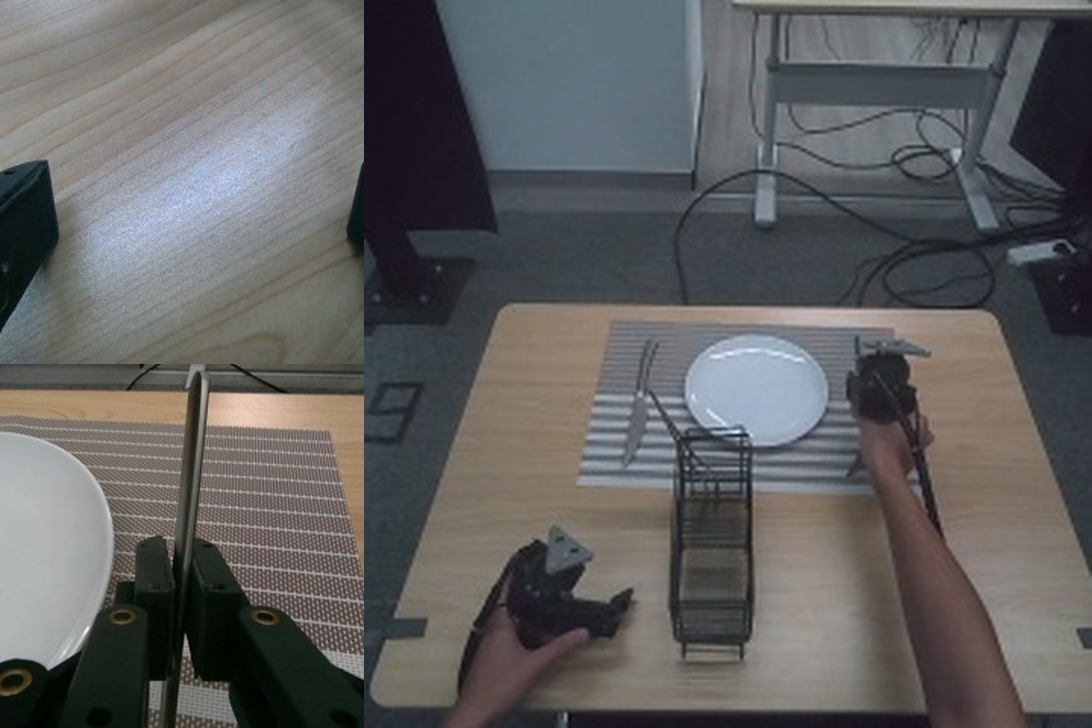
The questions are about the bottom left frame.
Question: How far away from the viewer does the striped placemat seen at (281,491) sit?
A) 358 millimeters
B) 198 millimeters
Answer: B

Question: Is it the case that pixel (350,538) is closer to the camera than pixel (293,642)?
A) Yes
B) No
Answer: B

Question: Give the depth of pixel (299,579) relative to the camera.
A) 84 millimeters
B) 117 millimeters
C) 164 millimeters
D) 230 millimeters
Answer: C

Question: Compute the norm of the vector from the striped placemat seen at (281,491) to pixel (346,525).
A) 25 millimeters
B) 38 millimeters
C) 16 millimeters
Answer: B

Question: I want to know how far pixel (350,538) is from pixel (293,642).
A) 89 millimeters
B) 134 millimeters
Answer: B

Question: camera-to-pixel (346,525) minus camera-to-pixel (330,604)?
A) 27 millimeters
B) 58 millimeters
C) 12 millimeters
Answer: A

